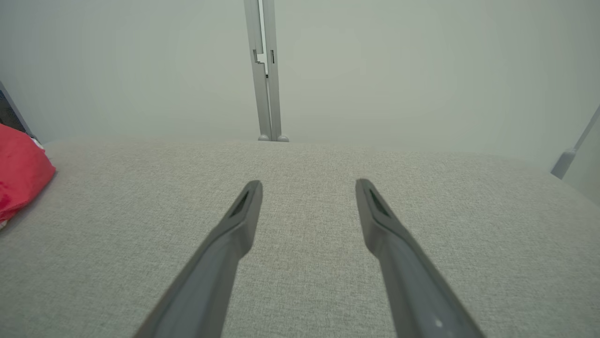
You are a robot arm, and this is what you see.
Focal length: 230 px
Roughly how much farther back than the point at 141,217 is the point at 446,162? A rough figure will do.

0.12 m.

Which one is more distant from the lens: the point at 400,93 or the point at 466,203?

The point at 400,93.

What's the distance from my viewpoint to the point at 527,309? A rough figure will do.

0.18 m.

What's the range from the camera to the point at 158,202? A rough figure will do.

0.29 m.

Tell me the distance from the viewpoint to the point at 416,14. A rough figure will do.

0.57 m.

